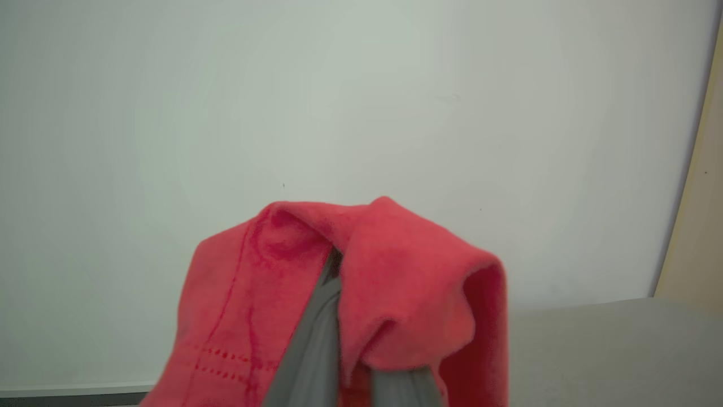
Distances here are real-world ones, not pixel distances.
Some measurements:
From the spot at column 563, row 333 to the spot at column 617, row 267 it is 0.66 m.
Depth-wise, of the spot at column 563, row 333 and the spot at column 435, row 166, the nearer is the spot at column 563, row 333.
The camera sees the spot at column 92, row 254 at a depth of 0.61 m.
